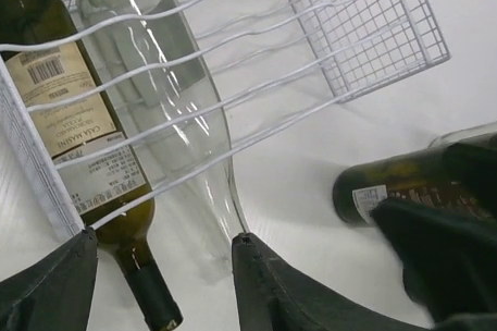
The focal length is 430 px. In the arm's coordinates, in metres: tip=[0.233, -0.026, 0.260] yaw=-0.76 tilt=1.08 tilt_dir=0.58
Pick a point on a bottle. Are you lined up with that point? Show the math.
Bottle: at (101, 184)
Going straight down, the gripper lands at: (66, 248)
Offset right in the image ~ 0.012 m
Offset up in the image ~ 0.046 m
Image right, in the arm's axes = (cos(yaw), sin(yaw)) = (cos(-0.76), sin(-0.76)) = (0.725, -0.689)
Image up, in the arm's axes = (-sin(yaw), cos(yaw)) = (0.689, 0.725)
Move = offset right * image right + offset up * image up = 0.012 * (0.725, -0.689) + 0.046 * (0.689, 0.725) = (0.040, 0.025) m
New position = tip + move = (0.233, -0.026) + (0.040, 0.025) = (0.273, -0.001) m
Distance to move = sqrt(0.040**2 + 0.025**2) = 0.047 m
Lined up (within 0.02 m)? 0.047 >= 0.02, so no
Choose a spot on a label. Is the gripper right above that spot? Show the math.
Label: at (50, 75)
Going straight down, the gripper lands at: (66, 248)
Offset right in the image ~ -0.029 m
Offset up in the image ~ 0.123 m
Image right, in the arm's axes = (cos(yaw), sin(yaw)) = (cos(-0.76), sin(-0.76)) = (0.725, -0.689)
Image up, in the arm's axes = (-sin(yaw), cos(yaw)) = (0.689, 0.725)
Move = offset right * image right + offset up * image up = -0.029 * (0.725, -0.689) + 0.123 * (0.689, 0.725) = (0.064, 0.109) m
New position = tip + move = (0.233, -0.026) + (0.064, 0.109) = (0.297, 0.083) m
Distance to move = sqrt(0.064**2 + 0.109**2) = 0.126 m
Lined up (within 0.02 m)? 0.126 >= 0.02, so no
